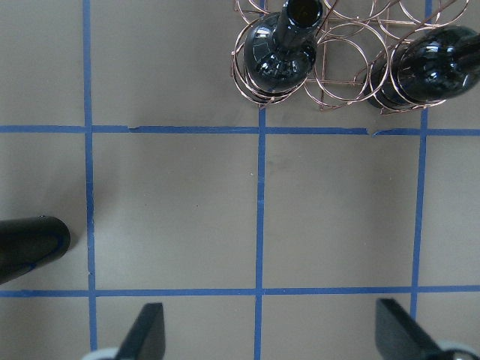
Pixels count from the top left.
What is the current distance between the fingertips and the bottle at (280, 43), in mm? 214
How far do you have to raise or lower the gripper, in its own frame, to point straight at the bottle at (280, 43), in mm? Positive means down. -159
